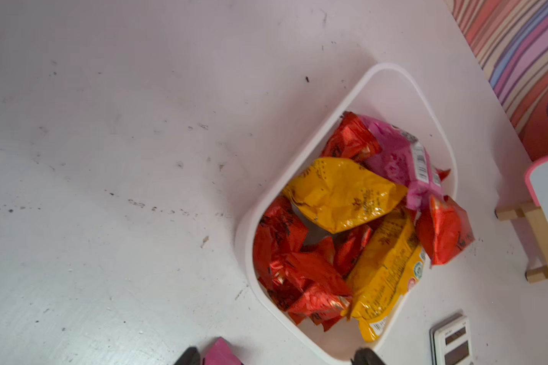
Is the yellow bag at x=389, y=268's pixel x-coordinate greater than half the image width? yes
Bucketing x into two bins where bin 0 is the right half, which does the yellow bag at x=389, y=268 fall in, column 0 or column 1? column 0
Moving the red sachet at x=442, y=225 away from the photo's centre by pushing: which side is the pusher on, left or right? left
